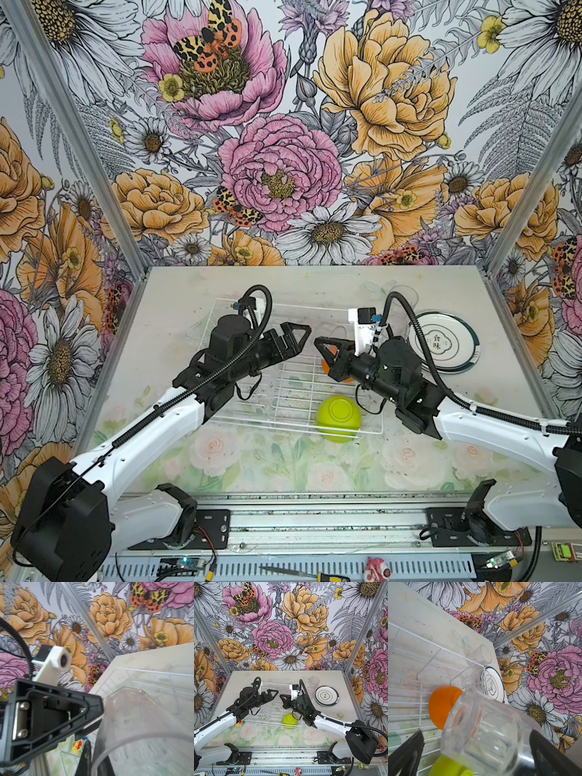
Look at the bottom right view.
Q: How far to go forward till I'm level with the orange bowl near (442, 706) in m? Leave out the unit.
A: 0.141
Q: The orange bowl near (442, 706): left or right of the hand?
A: left
